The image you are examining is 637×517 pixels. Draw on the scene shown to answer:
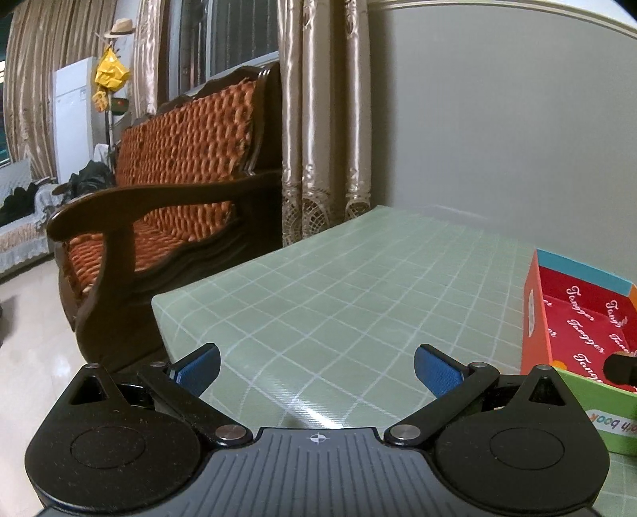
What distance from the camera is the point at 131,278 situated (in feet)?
1.722

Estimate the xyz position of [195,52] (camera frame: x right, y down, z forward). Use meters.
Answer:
(-0.748, -1.364, 1.333)

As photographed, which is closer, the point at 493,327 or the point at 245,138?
the point at 493,327

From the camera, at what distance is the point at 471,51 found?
439mm

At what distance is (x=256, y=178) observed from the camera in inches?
26.84

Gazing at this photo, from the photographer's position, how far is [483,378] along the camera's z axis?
0.263 feet

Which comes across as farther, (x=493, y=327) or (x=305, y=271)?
(x=305, y=271)

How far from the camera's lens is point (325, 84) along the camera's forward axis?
55.8 cm

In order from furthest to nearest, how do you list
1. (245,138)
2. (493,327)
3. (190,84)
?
(190,84) → (245,138) → (493,327)

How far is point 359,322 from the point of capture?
0.878 ft

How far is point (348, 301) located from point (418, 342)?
3.38 inches

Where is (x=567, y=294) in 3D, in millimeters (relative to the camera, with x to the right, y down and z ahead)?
(319, 26, 279)

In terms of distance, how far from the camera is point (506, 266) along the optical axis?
0.382 metres

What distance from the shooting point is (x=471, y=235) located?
50.4 cm

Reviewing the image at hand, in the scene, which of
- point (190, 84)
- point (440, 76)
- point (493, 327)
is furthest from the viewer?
point (190, 84)

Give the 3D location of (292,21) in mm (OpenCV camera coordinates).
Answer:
(-59, -585, 501)

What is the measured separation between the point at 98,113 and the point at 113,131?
0.352 meters

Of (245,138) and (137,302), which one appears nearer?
(137,302)

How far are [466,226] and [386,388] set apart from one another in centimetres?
47.0

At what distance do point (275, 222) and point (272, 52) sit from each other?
0.708m

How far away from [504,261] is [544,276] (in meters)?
0.108

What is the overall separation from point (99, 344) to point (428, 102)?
88.0cm

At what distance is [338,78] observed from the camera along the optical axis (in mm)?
575
